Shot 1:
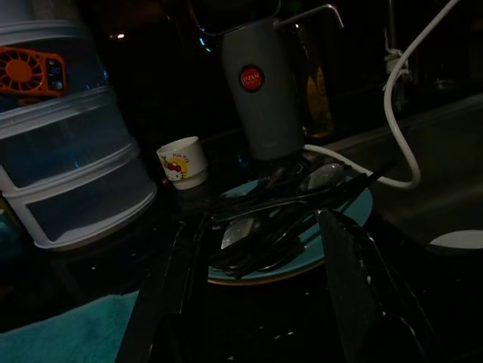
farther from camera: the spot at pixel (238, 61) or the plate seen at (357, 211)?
the spot at pixel (238, 61)
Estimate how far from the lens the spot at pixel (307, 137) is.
0.676m
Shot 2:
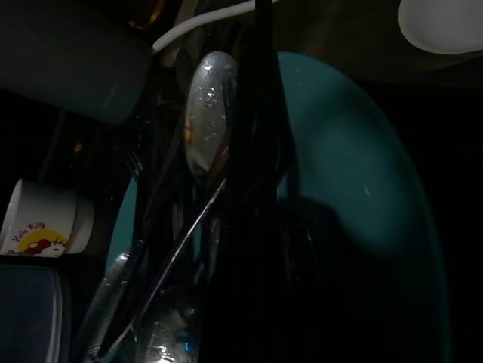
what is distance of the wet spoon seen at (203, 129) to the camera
0.138m
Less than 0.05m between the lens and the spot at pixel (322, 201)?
no
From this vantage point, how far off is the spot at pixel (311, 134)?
0.105m
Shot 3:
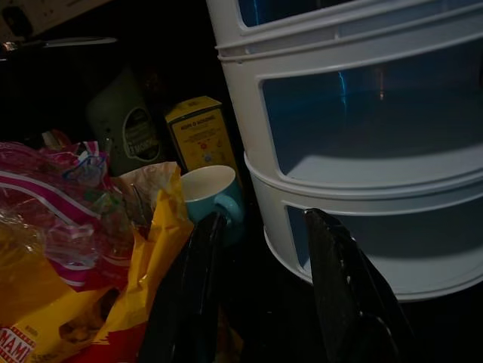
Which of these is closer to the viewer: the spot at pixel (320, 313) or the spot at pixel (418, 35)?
the spot at pixel (320, 313)
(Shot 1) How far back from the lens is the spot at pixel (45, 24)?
0.463m
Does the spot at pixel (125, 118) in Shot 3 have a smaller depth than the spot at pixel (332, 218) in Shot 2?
no
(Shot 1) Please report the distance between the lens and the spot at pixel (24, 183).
0.468m
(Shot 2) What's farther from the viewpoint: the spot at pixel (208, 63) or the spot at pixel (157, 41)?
the spot at pixel (157, 41)
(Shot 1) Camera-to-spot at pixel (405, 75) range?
0.640m
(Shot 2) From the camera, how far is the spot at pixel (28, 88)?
0.304m
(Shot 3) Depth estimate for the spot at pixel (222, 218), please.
0.100m
